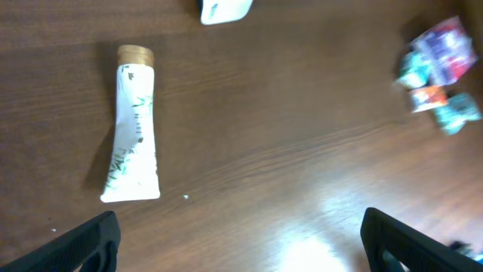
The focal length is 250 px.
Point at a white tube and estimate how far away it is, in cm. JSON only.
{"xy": [131, 185], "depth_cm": 32.8}
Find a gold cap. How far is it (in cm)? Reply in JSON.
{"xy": [133, 54], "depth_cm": 32.8}
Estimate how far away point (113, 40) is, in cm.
36.8
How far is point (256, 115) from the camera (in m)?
0.442
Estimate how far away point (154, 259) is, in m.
0.354
